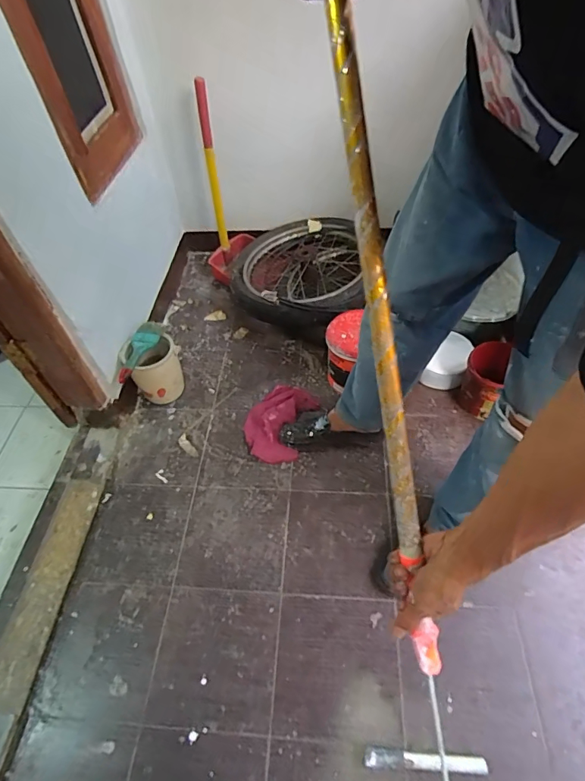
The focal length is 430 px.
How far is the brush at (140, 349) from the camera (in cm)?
121.0
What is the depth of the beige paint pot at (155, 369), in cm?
128.7
